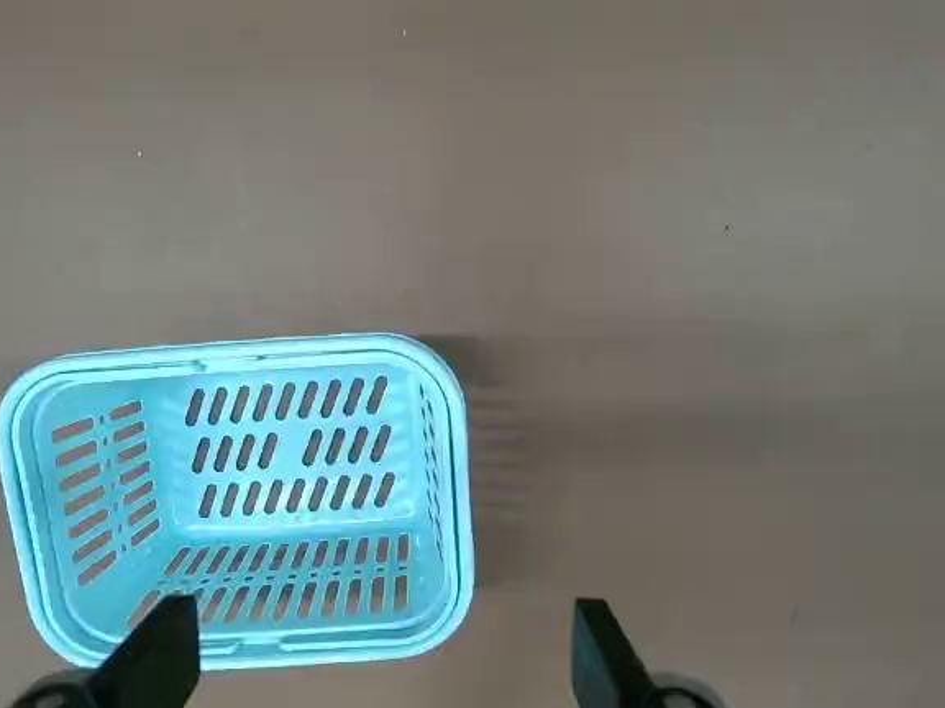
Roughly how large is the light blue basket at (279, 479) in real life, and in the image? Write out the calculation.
Actual size ≈ 32.2 cm
Opposite edges: (10, 518), (467, 490)
Size in pixels = √((467 − 10)² + (518 − 490)²) = 458 px
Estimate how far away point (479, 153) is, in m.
0.570
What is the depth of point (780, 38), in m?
0.551
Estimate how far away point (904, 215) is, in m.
0.577
